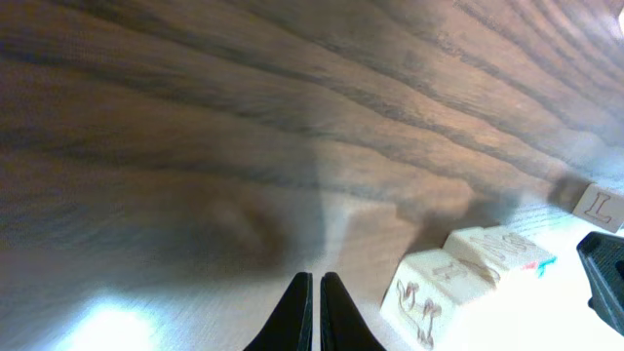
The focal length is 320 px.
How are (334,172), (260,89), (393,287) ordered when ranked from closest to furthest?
(260,89) < (334,172) < (393,287)

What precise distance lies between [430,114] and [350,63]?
0.04m

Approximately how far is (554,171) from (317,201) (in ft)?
0.59

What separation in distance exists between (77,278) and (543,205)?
0.827 feet

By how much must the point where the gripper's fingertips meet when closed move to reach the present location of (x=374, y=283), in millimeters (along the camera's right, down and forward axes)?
(26, 11, 35)

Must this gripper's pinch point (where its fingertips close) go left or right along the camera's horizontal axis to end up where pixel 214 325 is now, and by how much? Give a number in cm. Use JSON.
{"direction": "left", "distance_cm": 2.8}

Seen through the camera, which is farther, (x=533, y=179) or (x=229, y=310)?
(x=533, y=179)

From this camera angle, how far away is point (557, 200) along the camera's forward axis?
8.93 inches

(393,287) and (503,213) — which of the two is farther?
(503,213)

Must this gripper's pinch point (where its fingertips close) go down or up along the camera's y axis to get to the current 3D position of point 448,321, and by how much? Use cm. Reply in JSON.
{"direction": "down", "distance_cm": 1.9}

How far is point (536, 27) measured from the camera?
11.6cm

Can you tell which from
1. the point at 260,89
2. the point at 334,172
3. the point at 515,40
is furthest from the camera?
the point at 515,40

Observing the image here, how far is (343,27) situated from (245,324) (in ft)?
0.29

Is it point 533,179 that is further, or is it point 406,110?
point 533,179

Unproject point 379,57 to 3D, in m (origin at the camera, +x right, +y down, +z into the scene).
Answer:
(0.017, -0.031, 0.081)

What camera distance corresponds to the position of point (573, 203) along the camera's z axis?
256mm

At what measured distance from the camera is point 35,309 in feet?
0.20

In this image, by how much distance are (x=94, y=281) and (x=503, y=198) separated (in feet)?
0.59

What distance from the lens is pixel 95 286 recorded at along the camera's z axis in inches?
2.61

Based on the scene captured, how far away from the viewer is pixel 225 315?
92 millimetres

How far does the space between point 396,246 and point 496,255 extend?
0.158 ft

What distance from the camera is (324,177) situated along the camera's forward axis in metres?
0.09

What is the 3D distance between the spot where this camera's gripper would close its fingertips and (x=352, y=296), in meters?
0.04

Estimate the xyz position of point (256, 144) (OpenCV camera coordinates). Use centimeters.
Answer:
(-1.3, -0.7, 7.3)

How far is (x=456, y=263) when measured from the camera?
0.14 meters

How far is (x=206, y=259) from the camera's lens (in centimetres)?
7.9

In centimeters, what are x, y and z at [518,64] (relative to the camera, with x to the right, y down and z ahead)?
(7.8, -4.2, 11.9)
